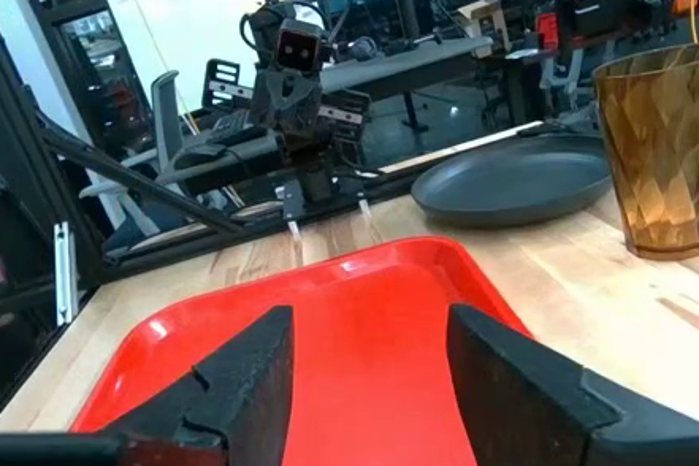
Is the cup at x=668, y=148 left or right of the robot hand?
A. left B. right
B. right
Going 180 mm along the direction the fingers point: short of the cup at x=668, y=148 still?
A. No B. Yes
B. Yes
